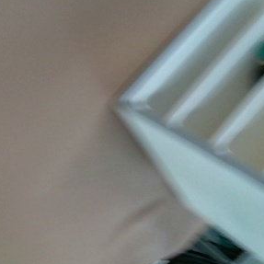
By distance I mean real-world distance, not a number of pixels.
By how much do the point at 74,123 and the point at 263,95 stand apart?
0.230 meters

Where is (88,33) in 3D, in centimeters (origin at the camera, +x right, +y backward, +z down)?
(-5.2, -42.2, -11.6)

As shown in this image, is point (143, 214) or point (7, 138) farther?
point (143, 214)

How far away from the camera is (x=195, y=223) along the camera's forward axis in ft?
2.988

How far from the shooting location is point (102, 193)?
584 mm

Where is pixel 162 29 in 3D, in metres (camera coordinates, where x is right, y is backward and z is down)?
(0.040, -0.508, -0.140)

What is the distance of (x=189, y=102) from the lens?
0.473 m

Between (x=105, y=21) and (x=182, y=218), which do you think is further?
(x=182, y=218)

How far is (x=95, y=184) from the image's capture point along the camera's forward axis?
560mm

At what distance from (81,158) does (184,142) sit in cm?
15.4

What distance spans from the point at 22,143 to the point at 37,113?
0.138 feet

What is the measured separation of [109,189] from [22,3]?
0.340 metres

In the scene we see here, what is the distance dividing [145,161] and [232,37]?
237mm

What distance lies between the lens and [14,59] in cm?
36.8

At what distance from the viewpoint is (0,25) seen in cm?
34.1

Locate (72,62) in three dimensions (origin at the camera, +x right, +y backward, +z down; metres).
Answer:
(-0.072, -0.423, -0.083)

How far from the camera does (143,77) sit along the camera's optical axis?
1.639 ft

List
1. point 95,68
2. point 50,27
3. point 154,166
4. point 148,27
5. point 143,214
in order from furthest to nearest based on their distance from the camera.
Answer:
point 143,214, point 154,166, point 148,27, point 95,68, point 50,27

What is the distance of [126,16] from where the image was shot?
45.1 centimetres

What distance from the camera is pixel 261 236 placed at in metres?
0.507

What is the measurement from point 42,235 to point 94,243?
0.135m

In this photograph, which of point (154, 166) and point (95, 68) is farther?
point (154, 166)

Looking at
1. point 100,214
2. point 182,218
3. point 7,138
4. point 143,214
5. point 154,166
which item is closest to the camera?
point 7,138
